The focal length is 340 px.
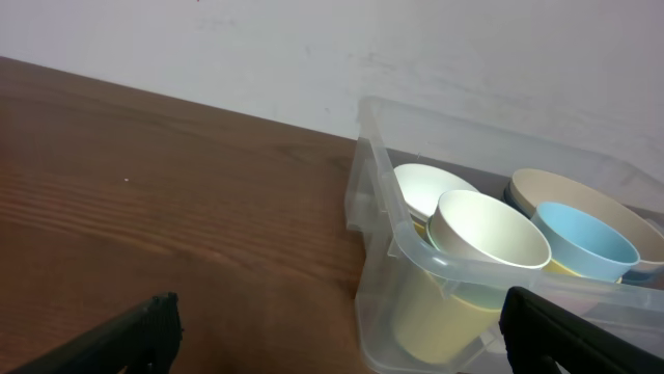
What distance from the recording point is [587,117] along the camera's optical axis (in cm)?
60.5

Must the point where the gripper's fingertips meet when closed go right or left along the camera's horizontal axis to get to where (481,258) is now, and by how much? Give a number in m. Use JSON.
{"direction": "right", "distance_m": 0.086}

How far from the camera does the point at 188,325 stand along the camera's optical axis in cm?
25.5

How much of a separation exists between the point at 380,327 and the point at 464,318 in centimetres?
6.3

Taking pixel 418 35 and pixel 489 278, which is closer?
pixel 489 278

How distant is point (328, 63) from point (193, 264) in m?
0.392

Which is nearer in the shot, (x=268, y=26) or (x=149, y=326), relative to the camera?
(x=149, y=326)

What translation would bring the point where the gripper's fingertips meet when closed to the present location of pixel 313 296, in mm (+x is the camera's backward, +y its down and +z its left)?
(-212, 65, 18)

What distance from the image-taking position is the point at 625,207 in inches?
15.87

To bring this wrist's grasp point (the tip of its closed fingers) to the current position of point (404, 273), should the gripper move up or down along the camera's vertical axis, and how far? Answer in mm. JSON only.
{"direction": "down", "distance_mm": 20}

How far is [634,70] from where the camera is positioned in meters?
0.561

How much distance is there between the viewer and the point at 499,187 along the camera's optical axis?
0.472 m

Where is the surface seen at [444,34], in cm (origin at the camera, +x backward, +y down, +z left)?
(-53.3, -24.3, -17.5)

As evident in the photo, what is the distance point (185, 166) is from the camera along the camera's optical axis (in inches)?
16.69

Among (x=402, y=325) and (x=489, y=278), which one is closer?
(x=489, y=278)

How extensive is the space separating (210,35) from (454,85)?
1.357 ft

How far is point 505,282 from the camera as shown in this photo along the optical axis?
7.15 inches

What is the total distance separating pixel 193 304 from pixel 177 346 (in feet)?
0.646

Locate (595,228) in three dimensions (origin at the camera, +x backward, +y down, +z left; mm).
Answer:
(-280, 34, -219)

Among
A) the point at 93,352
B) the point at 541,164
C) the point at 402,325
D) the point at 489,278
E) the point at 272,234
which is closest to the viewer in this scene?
the point at 93,352

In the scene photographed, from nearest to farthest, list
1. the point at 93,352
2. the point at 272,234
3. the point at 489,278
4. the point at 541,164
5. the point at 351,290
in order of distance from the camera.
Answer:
the point at 93,352, the point at 489,278, the point at 351,290, the point at 272,234, the point at 541,164

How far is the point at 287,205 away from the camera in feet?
1.354

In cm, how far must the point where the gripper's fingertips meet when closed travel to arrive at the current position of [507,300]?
4.6

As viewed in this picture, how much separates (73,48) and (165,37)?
15.8 cm

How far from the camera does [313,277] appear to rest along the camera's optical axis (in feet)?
1.072

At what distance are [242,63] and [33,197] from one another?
35.0cm

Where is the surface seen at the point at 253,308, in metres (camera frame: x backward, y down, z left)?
(-0.282, 0.101, 0.068)
